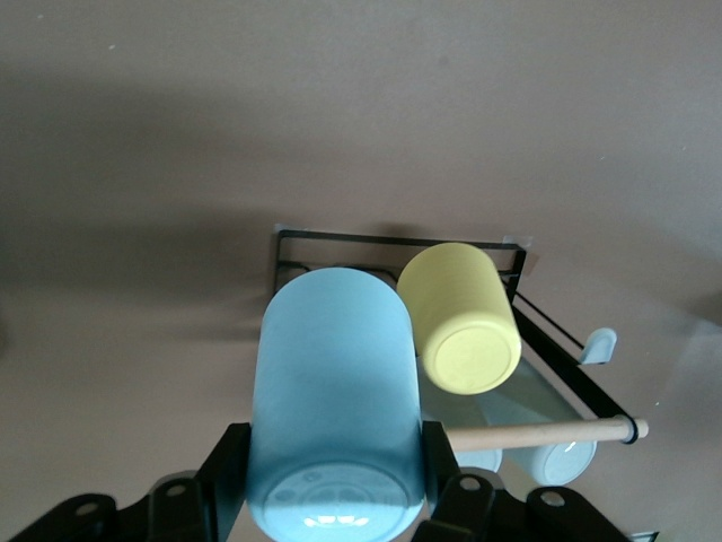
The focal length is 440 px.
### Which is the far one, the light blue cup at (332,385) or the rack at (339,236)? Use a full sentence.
From the camera's viewpoint, the farther of the light blue cup at (332,385) and the rack at (339,236) is the rack.

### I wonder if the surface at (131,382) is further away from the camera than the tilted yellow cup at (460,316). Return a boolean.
true

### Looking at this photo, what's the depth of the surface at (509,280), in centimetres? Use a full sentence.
The range from the camera to the surface at (509,280) is 43.3 cm.

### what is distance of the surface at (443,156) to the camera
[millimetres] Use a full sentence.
The z-distance from the camera to the surface at (443,156) is 363 mm.

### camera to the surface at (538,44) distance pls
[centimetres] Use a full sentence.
The camera sees the surface at (538,44) at a depth of 34.2 cm.

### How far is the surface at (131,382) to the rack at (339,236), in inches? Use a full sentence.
The straight-line distance between the surface at (131,382) and the rack at (339,236) is 8.8 in.

